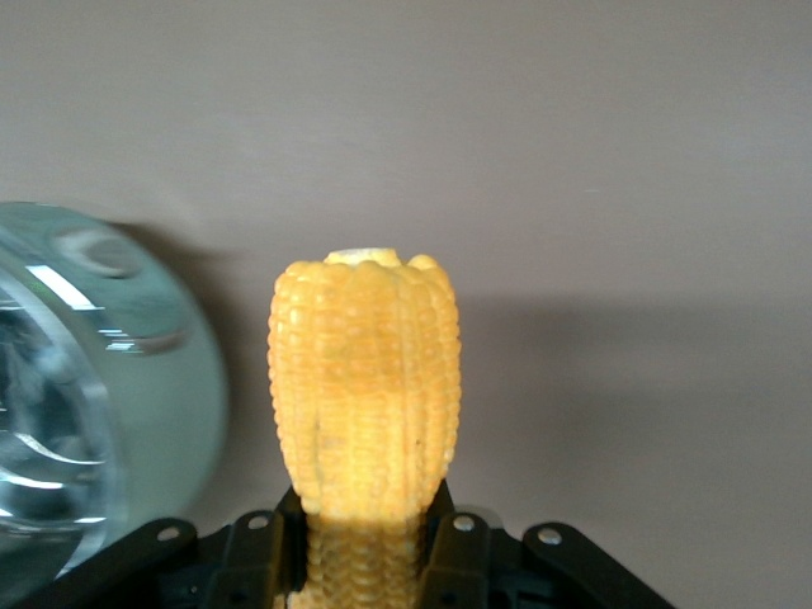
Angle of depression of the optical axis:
80 deg
